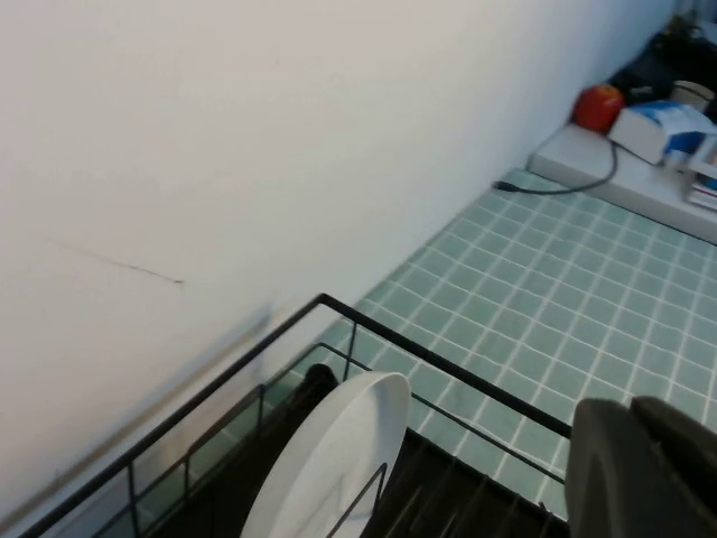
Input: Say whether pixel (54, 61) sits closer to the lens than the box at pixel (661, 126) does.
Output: yes
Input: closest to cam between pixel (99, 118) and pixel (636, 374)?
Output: pixel (99, 118)
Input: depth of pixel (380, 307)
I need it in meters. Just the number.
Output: 0.791
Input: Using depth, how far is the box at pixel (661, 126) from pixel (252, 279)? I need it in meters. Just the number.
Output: 0.885
